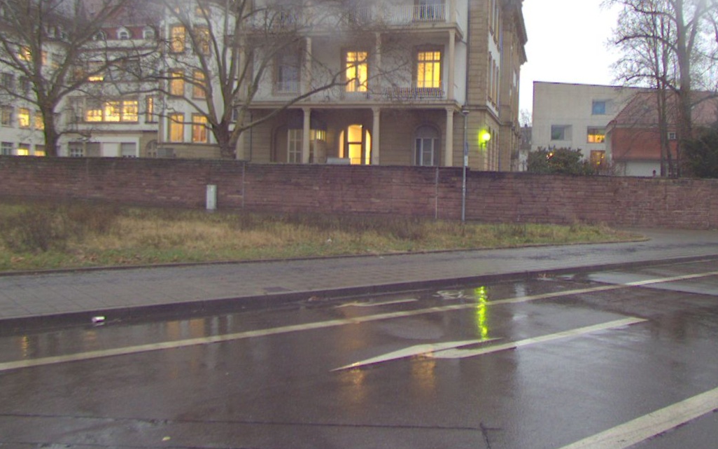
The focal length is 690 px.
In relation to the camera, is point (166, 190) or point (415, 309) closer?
point (415, 309)

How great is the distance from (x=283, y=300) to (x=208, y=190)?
24.1 metres

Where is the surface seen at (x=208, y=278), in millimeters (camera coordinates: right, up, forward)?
(-2299, -792, 10751)

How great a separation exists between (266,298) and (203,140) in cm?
6251

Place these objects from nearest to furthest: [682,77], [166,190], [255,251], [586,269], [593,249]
[255,251] → [586,269] → [593,249] → [166,190] → [682,77]

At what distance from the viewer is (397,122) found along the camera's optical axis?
43.7 meters

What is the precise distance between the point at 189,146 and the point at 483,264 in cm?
5877

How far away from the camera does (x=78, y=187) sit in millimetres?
36225

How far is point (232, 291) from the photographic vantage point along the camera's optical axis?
984 cm

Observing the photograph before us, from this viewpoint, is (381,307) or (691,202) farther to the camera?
(691,202)

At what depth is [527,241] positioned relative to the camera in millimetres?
18596

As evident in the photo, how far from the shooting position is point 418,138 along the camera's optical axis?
4425cm

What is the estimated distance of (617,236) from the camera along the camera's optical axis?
70.3 ft

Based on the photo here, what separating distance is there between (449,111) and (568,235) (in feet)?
66.8

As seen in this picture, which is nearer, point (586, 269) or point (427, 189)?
point (586, 269)

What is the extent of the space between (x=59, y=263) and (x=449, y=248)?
8739 millimetres

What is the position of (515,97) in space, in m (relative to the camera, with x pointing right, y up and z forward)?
(13.59, 10.60, 59.74)

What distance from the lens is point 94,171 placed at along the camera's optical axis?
117 ft

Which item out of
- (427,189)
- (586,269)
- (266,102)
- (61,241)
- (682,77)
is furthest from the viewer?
(266,102)

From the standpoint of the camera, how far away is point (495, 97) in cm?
4893

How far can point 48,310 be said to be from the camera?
8.11 metres

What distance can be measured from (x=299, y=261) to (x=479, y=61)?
31.8m

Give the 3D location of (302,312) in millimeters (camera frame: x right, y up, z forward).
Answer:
(-723, -1092, 9021)
